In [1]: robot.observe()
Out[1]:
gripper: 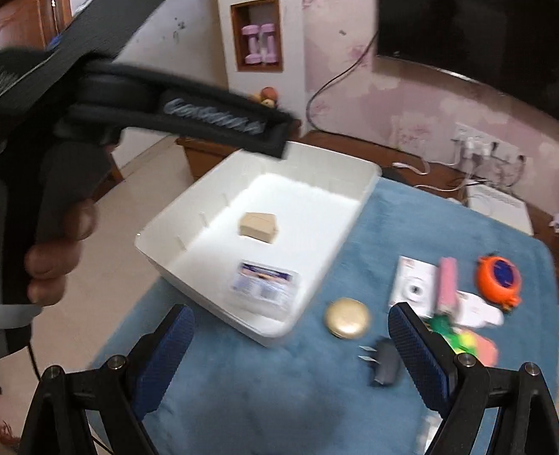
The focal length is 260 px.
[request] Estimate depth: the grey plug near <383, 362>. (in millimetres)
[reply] 244 millimetres.
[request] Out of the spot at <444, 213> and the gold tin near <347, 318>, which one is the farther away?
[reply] The spot at <444, 213>.
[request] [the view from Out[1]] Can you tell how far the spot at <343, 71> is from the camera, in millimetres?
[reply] 1019 millimetres.
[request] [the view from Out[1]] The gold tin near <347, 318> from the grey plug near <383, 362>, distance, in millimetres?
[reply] 71 millimetres.
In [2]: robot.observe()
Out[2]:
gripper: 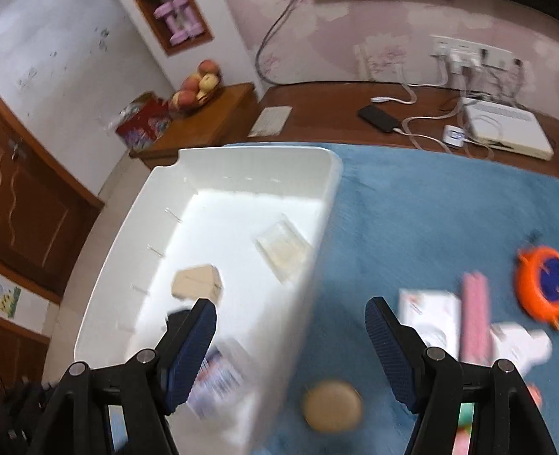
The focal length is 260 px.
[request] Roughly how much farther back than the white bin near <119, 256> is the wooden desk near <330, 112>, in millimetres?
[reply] 584 millimetres.
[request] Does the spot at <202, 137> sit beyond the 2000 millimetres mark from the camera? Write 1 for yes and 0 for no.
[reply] 0
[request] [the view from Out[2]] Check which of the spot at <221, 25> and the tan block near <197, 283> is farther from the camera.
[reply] The spot at <221, 25>.
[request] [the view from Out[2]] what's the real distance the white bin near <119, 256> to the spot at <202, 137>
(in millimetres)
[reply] 646 millimetres.
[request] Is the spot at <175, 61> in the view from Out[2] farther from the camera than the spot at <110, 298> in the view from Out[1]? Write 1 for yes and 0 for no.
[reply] 0
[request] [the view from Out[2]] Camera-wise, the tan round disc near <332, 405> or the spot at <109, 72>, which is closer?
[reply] The tan round disc near <332, 405>.
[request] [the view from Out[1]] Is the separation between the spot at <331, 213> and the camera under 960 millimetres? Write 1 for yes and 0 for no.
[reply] 1
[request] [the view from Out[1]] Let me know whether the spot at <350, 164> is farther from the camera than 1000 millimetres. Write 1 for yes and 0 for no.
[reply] 0
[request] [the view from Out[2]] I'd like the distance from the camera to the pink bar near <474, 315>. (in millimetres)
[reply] 177 millimetres.
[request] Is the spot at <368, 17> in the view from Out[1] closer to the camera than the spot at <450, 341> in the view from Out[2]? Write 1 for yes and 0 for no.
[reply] 0
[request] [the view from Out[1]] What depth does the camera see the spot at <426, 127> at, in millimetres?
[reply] 978 millimetres.
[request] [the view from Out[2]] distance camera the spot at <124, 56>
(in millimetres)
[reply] 1588 millimetres.
